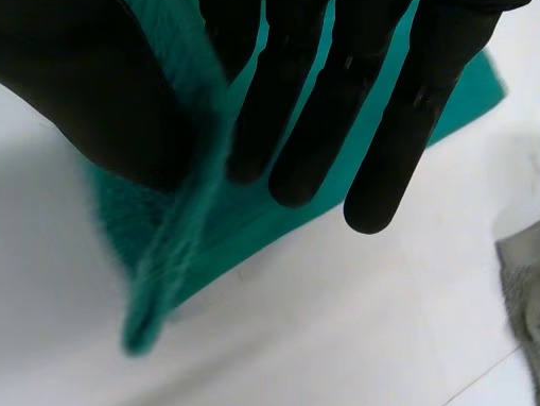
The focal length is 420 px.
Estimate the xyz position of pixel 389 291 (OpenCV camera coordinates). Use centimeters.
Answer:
(6.8, 5.1, 24.1)

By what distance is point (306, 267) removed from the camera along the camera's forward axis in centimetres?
22.3

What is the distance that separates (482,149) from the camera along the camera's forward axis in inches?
11.79

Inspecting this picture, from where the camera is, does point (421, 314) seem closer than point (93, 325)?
No

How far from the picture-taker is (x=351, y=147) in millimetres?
240

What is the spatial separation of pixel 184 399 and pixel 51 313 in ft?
0.242

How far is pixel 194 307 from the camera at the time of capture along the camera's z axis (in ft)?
0.652

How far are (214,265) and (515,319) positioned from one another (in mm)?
203

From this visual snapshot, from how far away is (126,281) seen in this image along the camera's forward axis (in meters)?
0.187

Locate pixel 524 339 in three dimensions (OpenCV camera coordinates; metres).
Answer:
(0.165, 0.089, 0.278)

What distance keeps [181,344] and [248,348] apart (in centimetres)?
3.4

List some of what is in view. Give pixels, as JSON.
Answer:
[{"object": "towel", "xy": [170, 255]}]

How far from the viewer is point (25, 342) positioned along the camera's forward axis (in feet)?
0.560

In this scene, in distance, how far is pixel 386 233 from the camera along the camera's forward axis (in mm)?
245

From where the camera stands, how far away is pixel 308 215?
8.81 inches

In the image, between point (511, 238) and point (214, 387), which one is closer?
point (214, 387)
